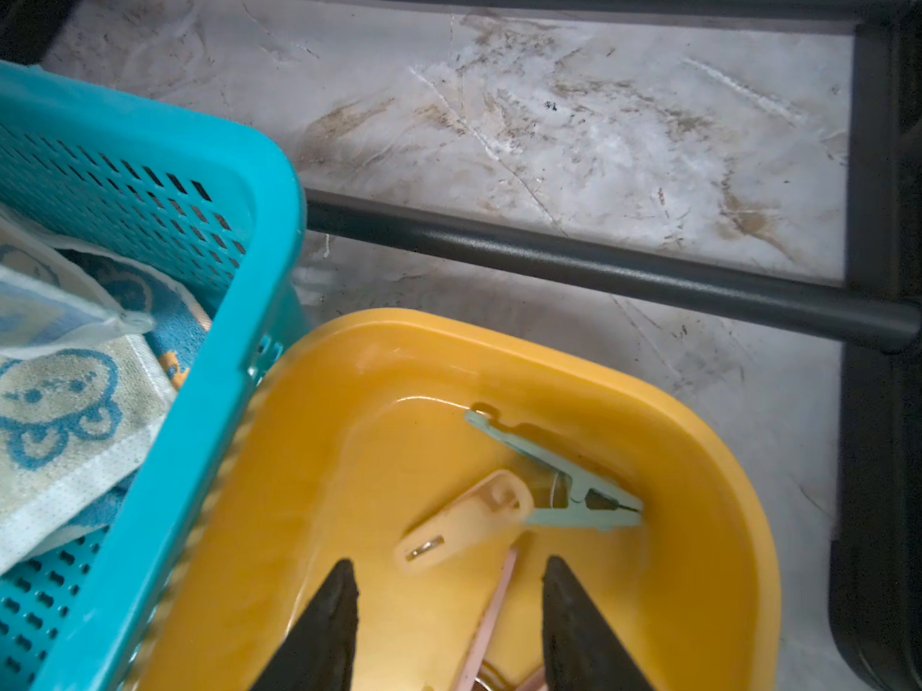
Input: Looking at the gripper, is the tray at (722,488) off to its left or its right?
Output: Right.
Input: Going 5.8 centimetres along the direction the fingers point: short of the tray at (722,488) still?
Output: Nope.
Input: In the approach direction, what's the distance between the fingertips and the basket at (261,229)?
Output: ~5.2 centimetres.
Input: sideways and vertical correction to aim the gripper at the basket at (261,229)?
Output: 5.2 centimetres to the left, 6.2 centimetres up.
